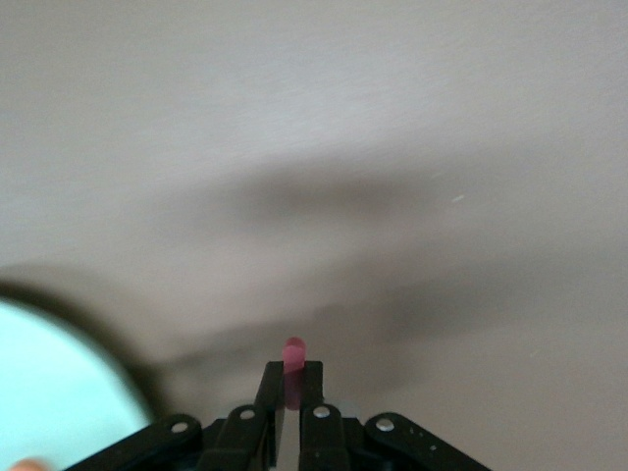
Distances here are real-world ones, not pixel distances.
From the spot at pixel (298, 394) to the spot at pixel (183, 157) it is 11.8 cm.
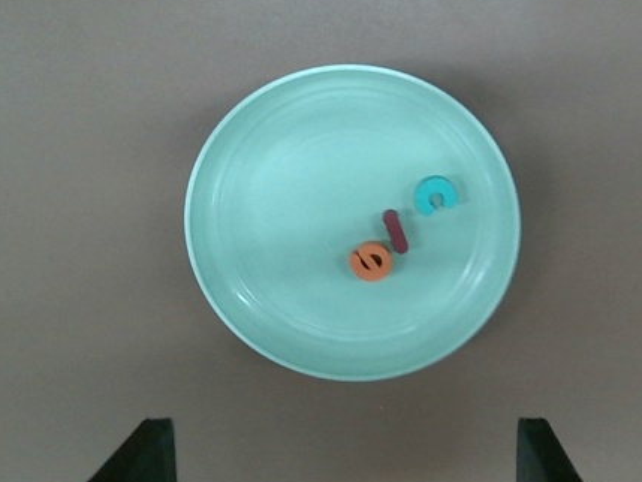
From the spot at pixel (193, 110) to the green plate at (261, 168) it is 5.2 cm.
